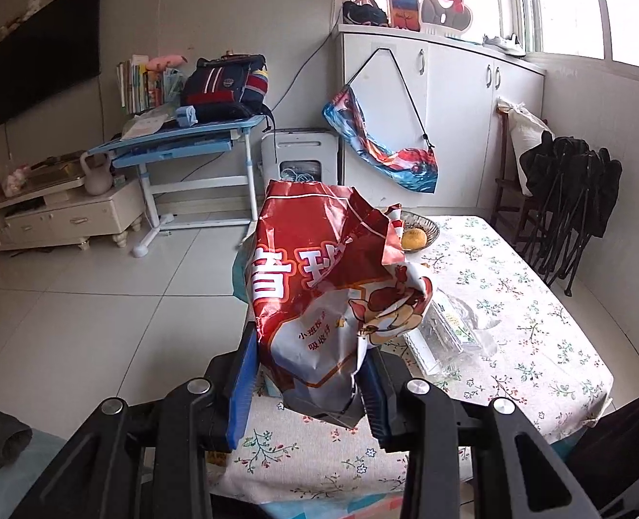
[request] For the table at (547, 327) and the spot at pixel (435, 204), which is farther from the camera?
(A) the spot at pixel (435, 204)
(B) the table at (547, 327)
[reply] A
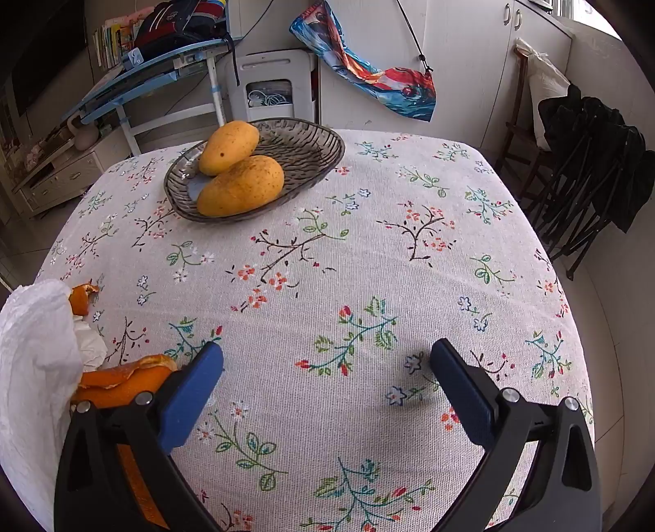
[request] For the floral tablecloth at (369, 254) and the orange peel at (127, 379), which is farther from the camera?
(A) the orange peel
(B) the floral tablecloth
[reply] B
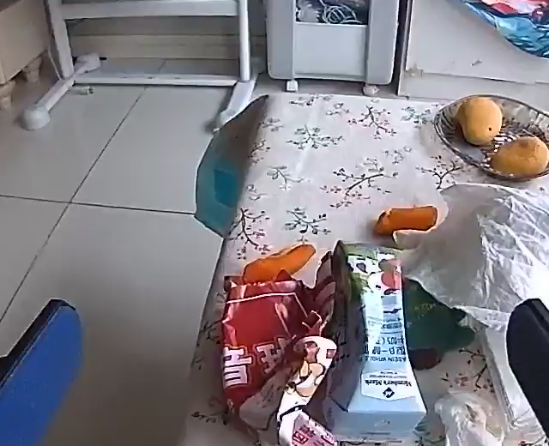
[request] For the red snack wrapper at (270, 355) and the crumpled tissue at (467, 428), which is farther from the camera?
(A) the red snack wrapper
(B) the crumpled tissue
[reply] A
